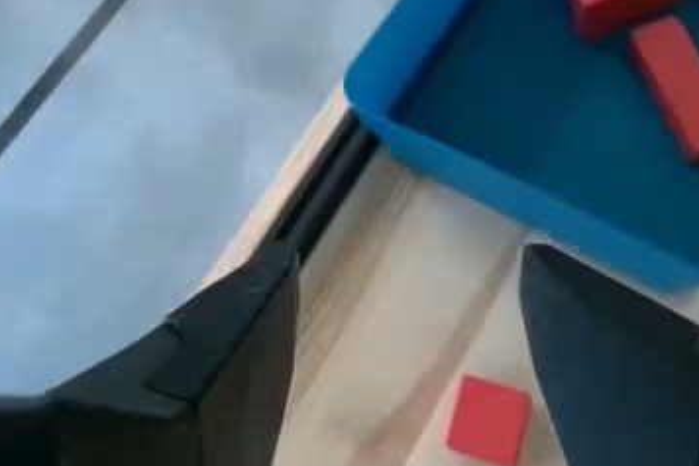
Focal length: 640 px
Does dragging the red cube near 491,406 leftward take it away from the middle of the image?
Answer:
No
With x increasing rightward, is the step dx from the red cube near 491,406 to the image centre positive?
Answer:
No
